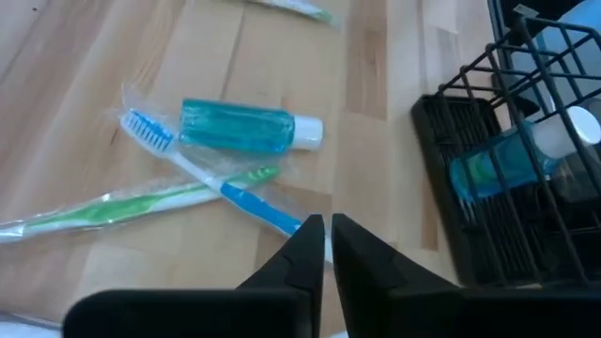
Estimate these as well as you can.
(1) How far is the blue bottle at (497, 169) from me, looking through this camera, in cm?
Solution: 19.2 centimetres
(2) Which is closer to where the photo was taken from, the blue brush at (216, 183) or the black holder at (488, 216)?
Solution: the blue brush
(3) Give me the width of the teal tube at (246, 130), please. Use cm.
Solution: 3.0 centimetres
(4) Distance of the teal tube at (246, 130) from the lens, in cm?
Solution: 19.0 centimetres
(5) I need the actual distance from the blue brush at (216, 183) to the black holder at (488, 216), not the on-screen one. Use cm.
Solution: 19.4 centimetres
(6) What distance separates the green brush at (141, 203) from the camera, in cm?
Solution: 16.6 centimetres
